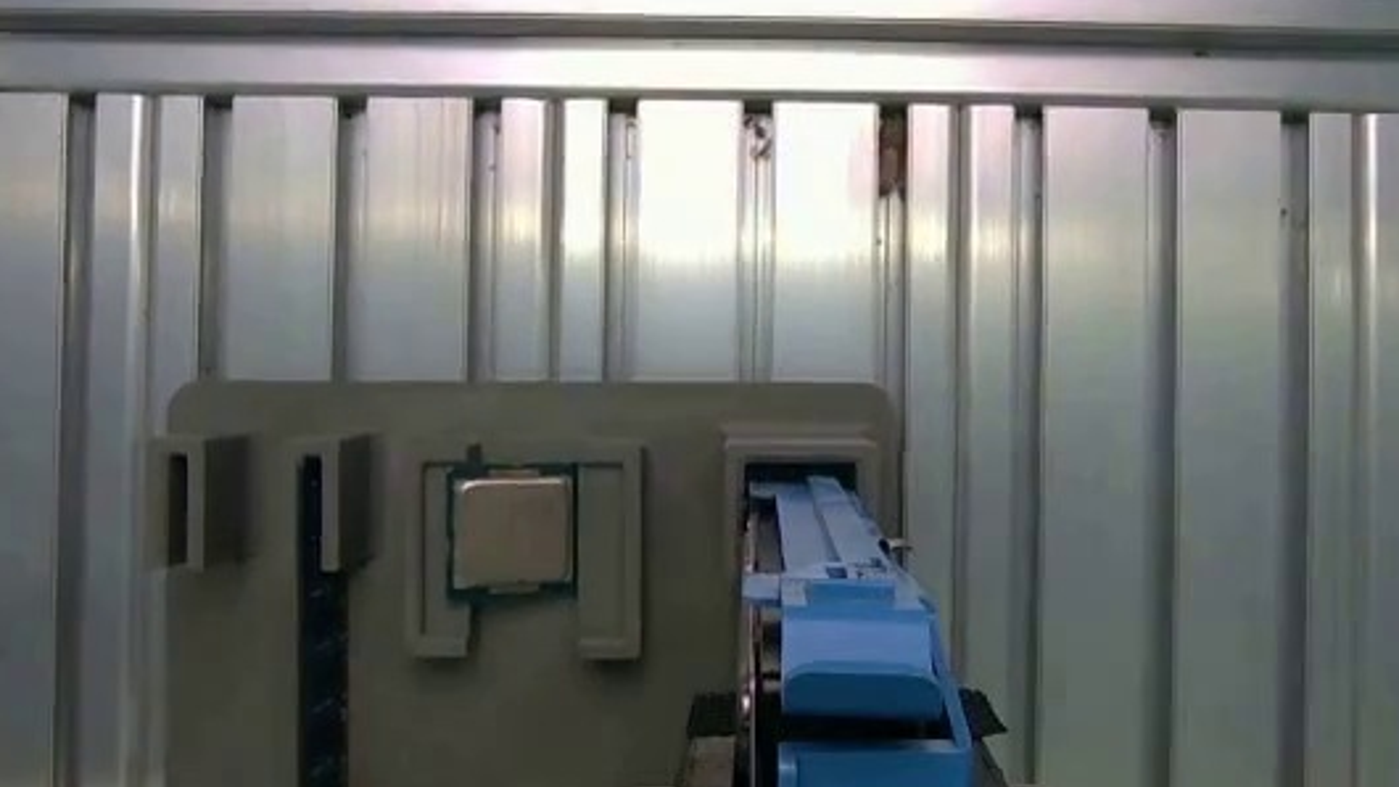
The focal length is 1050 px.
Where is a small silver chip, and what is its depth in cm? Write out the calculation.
Location: (510, 516)
Edge pixels: (452, 532), (571, 532)
Apparent size = 571 − 452 = 119 px
Physical size ≈ 3.2 cm
Distance = focal length × physical size / apparent size = 1050 × 3.2 / 119 = 28.2 cm
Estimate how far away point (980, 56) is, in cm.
31.1
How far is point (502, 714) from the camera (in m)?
0.295
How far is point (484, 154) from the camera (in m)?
0.313
